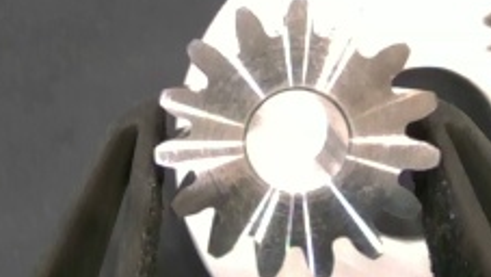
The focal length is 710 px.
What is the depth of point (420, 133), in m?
0.111
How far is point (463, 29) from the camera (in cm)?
19.2
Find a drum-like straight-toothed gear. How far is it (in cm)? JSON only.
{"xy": [293, 150], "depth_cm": 10.4}
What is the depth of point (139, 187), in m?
0.100
